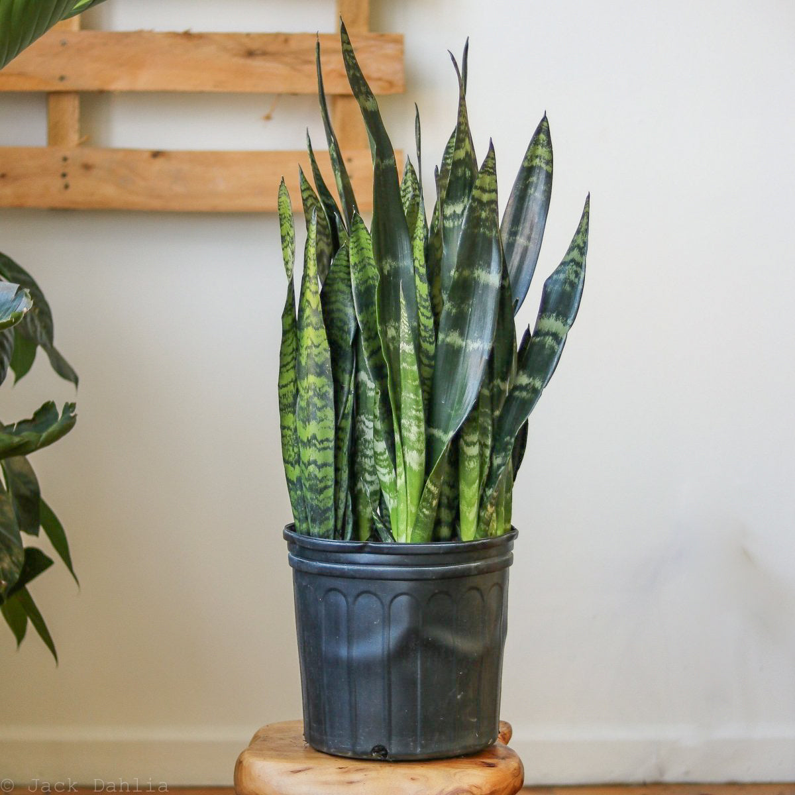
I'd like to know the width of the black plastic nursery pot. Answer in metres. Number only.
0.24

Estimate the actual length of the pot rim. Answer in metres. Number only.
0.26

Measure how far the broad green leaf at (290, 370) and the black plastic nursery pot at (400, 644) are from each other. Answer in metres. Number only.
0.35

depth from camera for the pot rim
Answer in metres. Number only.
1.46

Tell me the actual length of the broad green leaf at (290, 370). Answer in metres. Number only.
0.42

